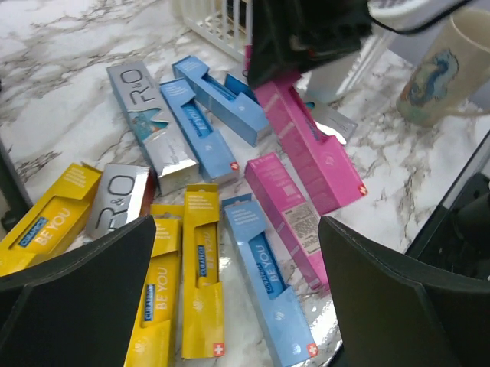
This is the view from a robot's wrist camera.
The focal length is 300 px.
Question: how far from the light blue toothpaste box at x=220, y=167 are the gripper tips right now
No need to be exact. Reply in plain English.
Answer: The separation between the fingertips and the light blue toothpaste box at x=220, y=167 measures 0.20 meters.

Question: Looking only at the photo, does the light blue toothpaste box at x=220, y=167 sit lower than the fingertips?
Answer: No.

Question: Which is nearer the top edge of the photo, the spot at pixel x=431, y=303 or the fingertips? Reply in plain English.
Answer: The fingertips are nearer the top of the photo than the spot at pixel x=431, y=303.

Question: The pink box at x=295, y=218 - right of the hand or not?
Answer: yes

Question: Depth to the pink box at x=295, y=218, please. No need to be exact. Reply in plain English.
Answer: The pink box at x=295, y=218 sits 0.32 meters from the camera.

